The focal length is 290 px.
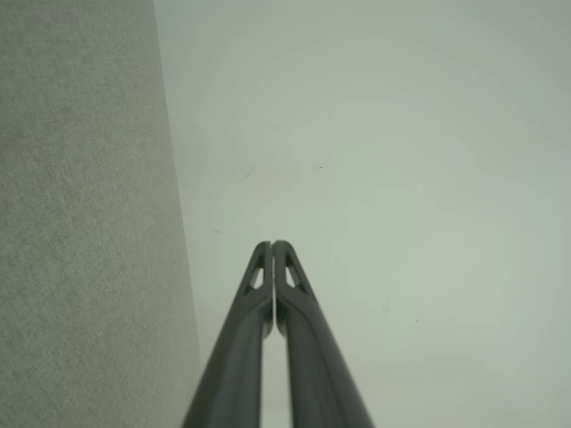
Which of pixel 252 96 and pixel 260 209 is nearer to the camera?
pixel 252 96

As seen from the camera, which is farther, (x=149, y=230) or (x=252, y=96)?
(x=252, y=96)

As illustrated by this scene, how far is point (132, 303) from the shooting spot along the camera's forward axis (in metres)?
0.235

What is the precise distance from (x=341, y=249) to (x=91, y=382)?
2.165 ft

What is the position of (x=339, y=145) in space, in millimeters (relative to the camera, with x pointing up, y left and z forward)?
(151, -120, 661)

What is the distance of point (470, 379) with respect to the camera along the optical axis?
1.051 meters

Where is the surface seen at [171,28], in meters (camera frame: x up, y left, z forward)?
(0.344, 0.210, 0.531)

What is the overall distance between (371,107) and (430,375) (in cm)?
97.8

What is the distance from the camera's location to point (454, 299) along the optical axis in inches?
34.50

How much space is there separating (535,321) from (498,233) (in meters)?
0.428

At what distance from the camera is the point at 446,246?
2.569ft

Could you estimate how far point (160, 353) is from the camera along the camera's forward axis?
29.8 cm

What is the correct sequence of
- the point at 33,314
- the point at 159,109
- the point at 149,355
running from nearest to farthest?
the point at 33,314 < the point at 149,355 < the point at 159,109

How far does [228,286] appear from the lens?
81.7cm

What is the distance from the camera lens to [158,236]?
301 mm

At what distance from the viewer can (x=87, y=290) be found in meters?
0.178

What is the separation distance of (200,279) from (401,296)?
58.3cm

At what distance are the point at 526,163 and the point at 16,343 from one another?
35.63 inches

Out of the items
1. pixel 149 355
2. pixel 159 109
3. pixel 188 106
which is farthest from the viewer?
pixel 188 106

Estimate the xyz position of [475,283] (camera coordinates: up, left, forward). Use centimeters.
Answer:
(-20.0, -54.5, 84.8)

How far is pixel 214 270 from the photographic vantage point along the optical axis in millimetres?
792

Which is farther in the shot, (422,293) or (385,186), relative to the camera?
(422,293)

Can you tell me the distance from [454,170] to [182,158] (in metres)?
0.620
